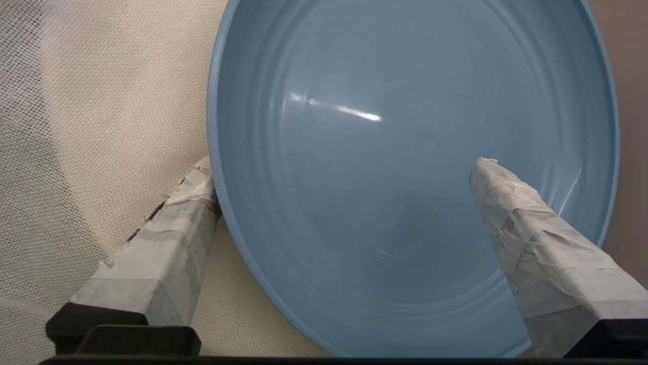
What depth does the camera see pixel x=363, y=22 at? No need to be exact.
Answer: 13 centimetres
Out of pixel x=96, y=134 and pixel x=336, y=194, which is closer in?
Answer: Pixel x=96, y=134
nearer the camera? pixel x=583, y=28 or pixel x=354, y=83
Answer: Pixel x=354, y=83
Using depth, how far is pixel x=100, y=240 from pixel x=305, y=200? No need to be exact.
Answer: 7 centimetres
Pixel x=336, y=194 to pixel x=583, y=28, how far? No need to be exact.
Answer: 15 centimetres
Quick one: pixel x=305, y=200 nearer the lens than pixel x=100, y=240? True or false?
Answer: False
